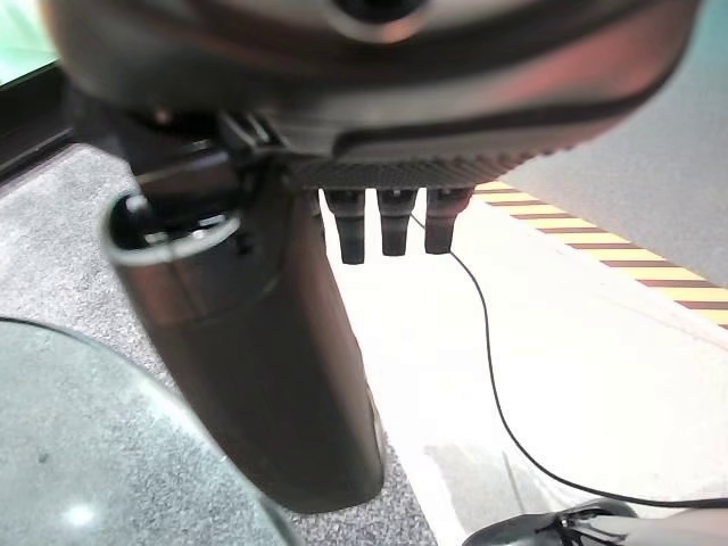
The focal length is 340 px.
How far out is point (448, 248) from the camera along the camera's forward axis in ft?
0.487

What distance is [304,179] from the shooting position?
62 millimetres

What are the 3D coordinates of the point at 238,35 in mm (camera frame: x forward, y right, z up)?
(48, -17, 34)

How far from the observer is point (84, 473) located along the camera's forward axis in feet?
1.267

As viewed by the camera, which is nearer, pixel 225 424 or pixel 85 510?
pixel 225 424

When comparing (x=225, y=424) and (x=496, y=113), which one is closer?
(x=496, y=113)

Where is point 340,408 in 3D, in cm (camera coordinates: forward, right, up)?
(8.8, -0.5, -3.2)

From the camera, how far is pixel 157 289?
60 mm

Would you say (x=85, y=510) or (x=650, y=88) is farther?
(x=85, y=510)

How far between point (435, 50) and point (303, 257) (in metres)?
0.041

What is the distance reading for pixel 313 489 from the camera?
10.8 cm

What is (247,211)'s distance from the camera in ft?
0.193

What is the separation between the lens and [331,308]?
0.081m

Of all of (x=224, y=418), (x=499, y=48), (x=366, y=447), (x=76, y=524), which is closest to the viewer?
(x=499, y=48)

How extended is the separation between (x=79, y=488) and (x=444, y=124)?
52.2 centimetres

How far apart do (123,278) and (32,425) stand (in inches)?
21.97

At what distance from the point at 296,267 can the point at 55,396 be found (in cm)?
57.9

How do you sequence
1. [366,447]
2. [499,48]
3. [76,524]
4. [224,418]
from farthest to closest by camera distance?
1. [76,524]
2. [366,447]
3. [224,418]
4. [499,48]

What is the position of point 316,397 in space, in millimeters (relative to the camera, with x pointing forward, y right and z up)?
(81, -11, -27)

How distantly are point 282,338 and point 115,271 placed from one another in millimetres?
32

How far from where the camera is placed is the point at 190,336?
0.063 meters

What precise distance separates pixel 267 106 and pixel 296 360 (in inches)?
1.91

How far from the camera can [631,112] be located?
0.184 ft
